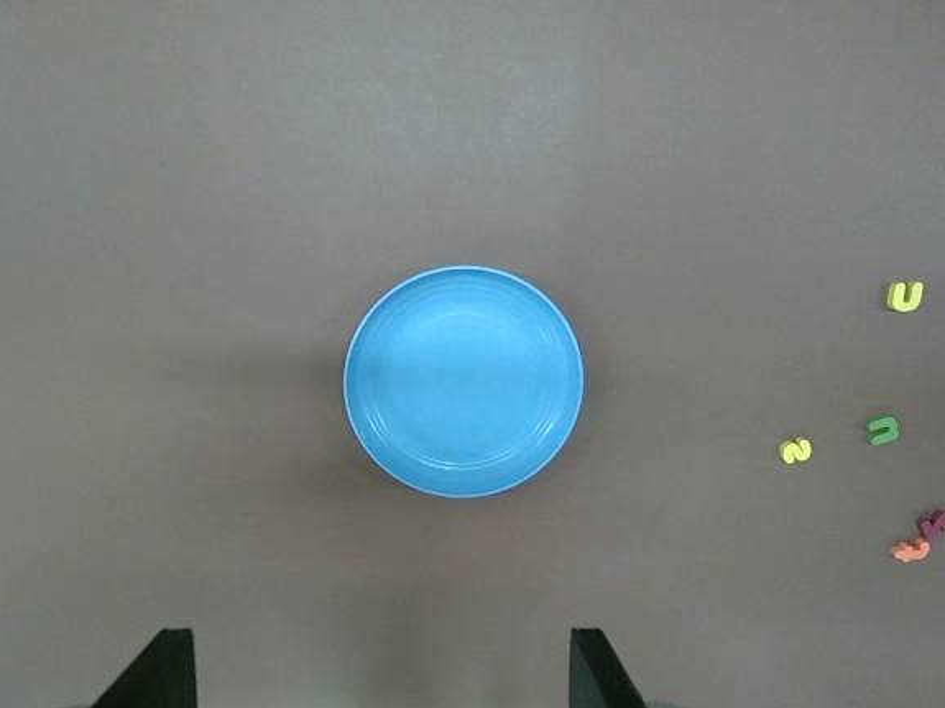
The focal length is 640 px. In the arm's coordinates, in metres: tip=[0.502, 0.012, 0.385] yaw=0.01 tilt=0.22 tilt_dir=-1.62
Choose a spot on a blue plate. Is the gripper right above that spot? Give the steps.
Blue plate: at (462, 380)
Going straight down, the gripper lands at: (416, 334)
Offset right in the picture ≈ 0.039 m
Offset up in the picture ≈ -0.040 m
Picture right, in the arm's axes = (cos(yaw), sin(yaw)) = (cos(0.01), sin(0.01)) = (1.000, 0.010)
Picture up, in the arm's axes = (-sin(yaw), cos(yaw)) = (-0.010, 1.000)
Move = offset right · picture right + offset up · picture up = 0.039 · (1.000, 0.010) + (-0.040) · (-0.010, 1.000) = (0.039, -0.040) m
New position = tip + move = (0.502, 0.012) + (0.039, -0.040) = (0.541, -0.028) m
Length of the move = √(0.039² + (-0.040)²) = 0.056 m
Lined up (within 0.02 m)? 0.056 ≥ 0.02, so no
